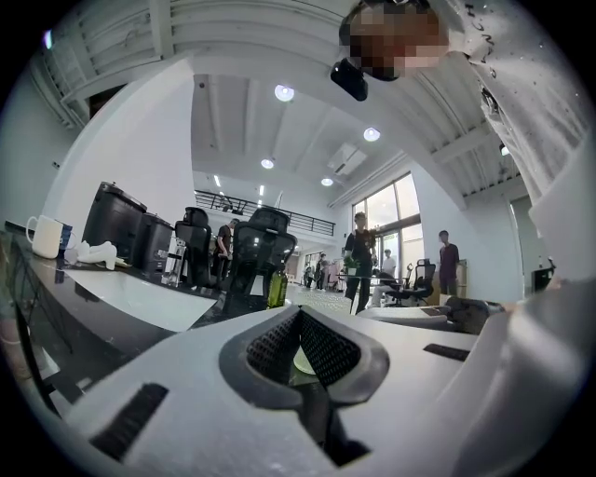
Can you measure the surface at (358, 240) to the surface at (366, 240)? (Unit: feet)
0.4 feet
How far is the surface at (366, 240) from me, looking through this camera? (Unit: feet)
6.7 feet
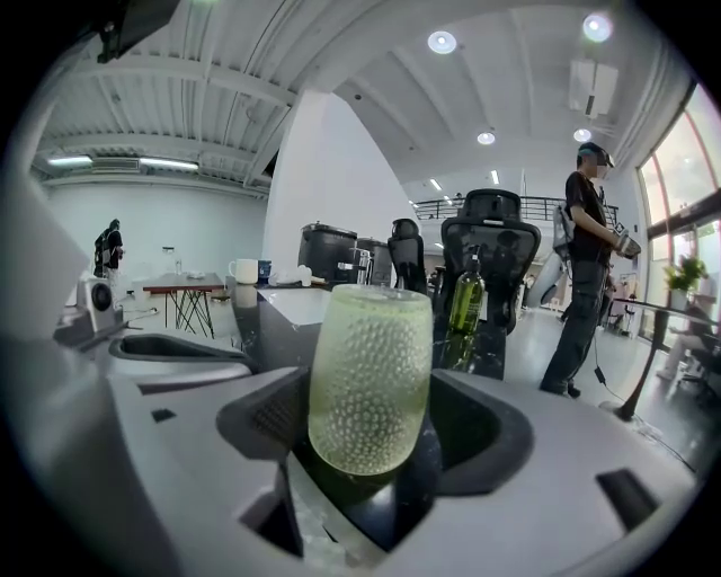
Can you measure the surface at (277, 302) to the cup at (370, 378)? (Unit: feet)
1.3 feet
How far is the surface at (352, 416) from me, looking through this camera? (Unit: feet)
0.2 feet
